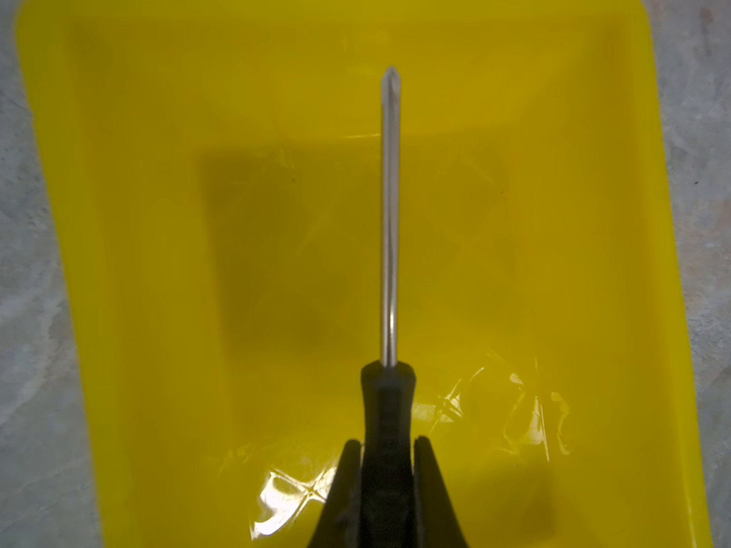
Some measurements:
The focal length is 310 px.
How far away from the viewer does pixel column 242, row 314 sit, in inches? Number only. 6.1
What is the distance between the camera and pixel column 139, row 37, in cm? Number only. 8.8
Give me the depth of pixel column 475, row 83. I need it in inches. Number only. 4.9
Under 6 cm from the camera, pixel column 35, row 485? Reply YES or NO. NO
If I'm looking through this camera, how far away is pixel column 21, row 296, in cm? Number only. 14.9
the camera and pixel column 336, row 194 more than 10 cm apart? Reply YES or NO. YES
